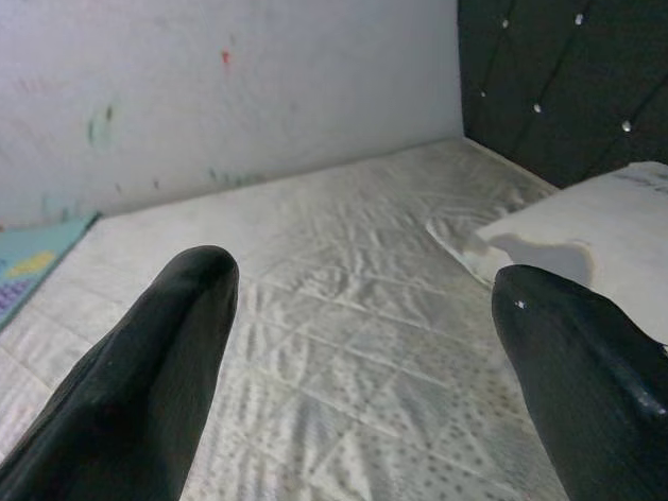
In this image, the depth of the spot at pixel (512, 222) is roughly 698mm.
The spot at pixel (431, 484) and the spot at pixel (512, 222) sit about 422mm from each other.
The straight-line distance between the spot at pixel (360, 284) and the spot at pixel (519, 226) is 300mm.
Seen from the camera, of the spot at pixel (360, 284) and the spot at pixel (431, 484) the further one is the spot at pixel (360, 284).
In the comparison between the spot at pixel (519, 226) and the spot at pixel (483, 383), the closer to the camera is the spot at pixel (483, 383).
By my estimate, the spot at pixel (137, 352) is 65mm from the camera.
